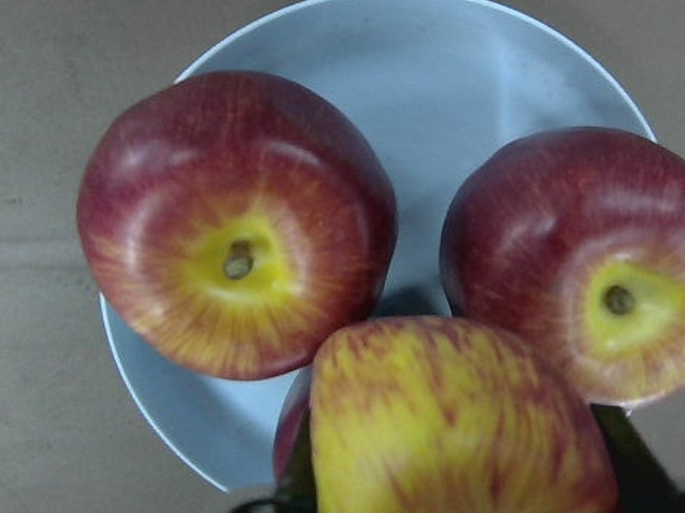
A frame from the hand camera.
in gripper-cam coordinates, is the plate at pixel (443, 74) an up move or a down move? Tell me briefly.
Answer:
The answer is up.
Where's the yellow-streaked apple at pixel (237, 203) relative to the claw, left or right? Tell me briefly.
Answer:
Left, that's it.
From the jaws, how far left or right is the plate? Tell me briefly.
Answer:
Close to 0.3 centimetres to the left.
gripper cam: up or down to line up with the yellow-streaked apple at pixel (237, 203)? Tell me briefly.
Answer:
Up in the wrist-cam view.
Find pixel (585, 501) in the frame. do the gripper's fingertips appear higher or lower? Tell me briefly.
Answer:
In the frame, the gripper's fingertips appear higher than pixel (585, 501).
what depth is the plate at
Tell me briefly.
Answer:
Somewhere near 21.0 centimetres.
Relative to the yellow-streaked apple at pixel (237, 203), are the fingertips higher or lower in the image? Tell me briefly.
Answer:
The fingertips are lower in the image.
